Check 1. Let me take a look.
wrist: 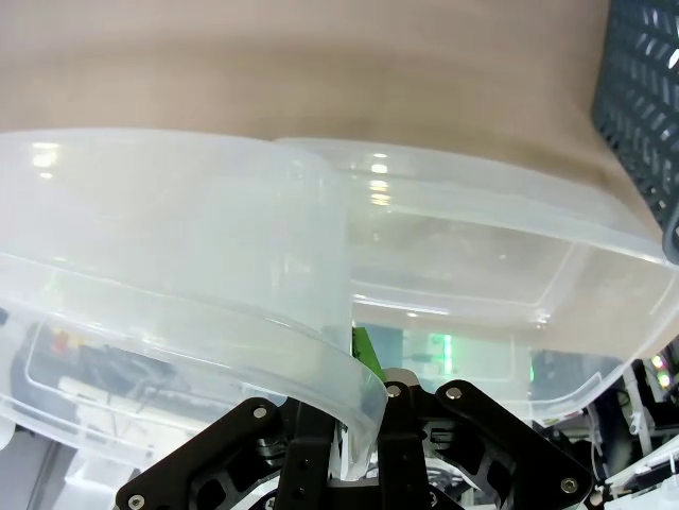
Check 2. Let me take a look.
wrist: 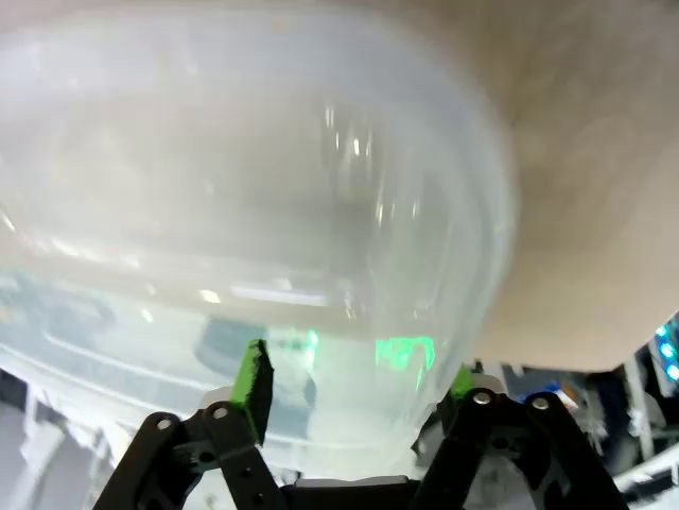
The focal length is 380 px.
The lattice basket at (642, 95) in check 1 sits 0.148 m from the camera.
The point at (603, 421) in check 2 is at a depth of 1.427 m.
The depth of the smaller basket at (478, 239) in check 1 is 0.302 m.
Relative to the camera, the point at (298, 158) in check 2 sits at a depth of 0.166 m.
